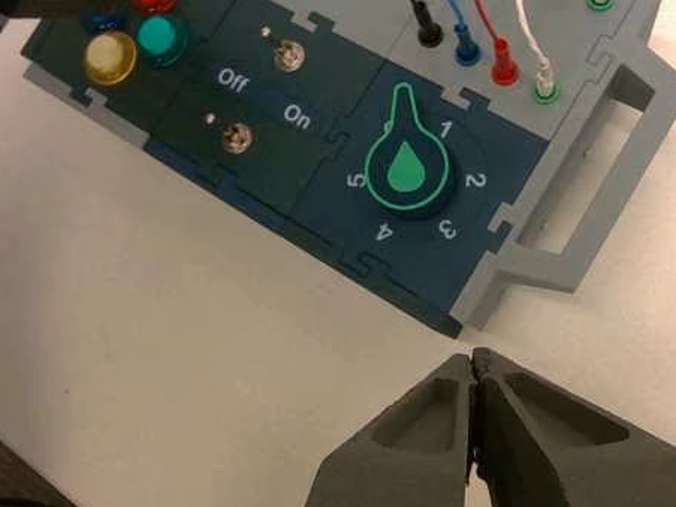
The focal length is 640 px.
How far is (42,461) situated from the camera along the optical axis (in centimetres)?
46.3

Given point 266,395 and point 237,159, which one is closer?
point 237,159

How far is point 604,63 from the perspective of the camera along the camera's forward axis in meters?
0.302

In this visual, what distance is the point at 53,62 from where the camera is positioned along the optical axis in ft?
1.338

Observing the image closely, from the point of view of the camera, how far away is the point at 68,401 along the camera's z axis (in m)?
0.465

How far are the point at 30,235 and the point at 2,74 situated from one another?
136 mm

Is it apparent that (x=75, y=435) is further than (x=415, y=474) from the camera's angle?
Yes

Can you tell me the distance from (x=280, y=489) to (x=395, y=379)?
0.101 meters

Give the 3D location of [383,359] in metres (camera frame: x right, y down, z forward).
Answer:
(0.030, 0.067, 0.400)

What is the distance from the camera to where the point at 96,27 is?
0.400 metres

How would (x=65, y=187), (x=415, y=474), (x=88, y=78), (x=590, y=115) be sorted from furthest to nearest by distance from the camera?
(x=65, y=187) > (x=88, y=78) > (x=590, y=115) > (x=415, y=474)

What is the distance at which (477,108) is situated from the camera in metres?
0.319

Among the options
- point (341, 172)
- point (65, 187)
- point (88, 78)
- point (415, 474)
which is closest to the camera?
point (415, 474)

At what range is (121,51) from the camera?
0.385 metres

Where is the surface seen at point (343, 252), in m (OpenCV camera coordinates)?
(0.004, -0.001, 0.328)

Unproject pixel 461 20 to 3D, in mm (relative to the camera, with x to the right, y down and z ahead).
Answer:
(60, -111, 300)

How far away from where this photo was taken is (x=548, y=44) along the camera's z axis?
1.029ft

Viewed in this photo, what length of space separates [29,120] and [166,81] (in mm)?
194

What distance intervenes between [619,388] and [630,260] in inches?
3.00

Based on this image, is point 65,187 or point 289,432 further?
point 65,187

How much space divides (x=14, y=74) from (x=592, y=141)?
1.440ft

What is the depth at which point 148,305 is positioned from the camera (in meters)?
0.459

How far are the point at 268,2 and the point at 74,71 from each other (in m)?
0.125
